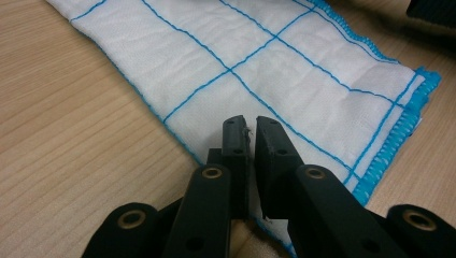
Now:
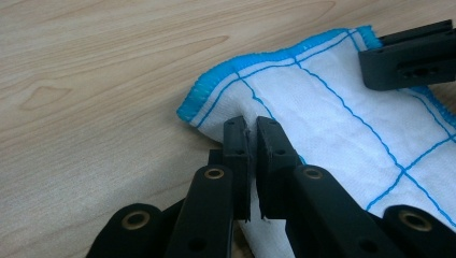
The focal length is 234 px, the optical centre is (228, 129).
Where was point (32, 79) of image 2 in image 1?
out of view
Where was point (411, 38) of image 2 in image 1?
out of view
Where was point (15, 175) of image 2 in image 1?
out of view
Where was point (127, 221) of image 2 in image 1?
on the gripper
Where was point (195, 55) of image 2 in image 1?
out of view
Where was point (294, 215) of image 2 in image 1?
on the gripper
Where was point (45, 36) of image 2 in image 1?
out of view
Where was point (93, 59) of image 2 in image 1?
out of view
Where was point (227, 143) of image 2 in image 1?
on the gripper
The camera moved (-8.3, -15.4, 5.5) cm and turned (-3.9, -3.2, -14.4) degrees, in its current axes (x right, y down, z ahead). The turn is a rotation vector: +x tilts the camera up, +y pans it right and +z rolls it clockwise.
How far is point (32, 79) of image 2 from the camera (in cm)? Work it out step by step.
Same point in image 1: out of view, so can't triangulate
Depth ~ 11.3 cm
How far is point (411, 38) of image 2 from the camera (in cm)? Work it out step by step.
Same point in image 1: out of view, so can't triangulate
Depth ~ 10.6 cm
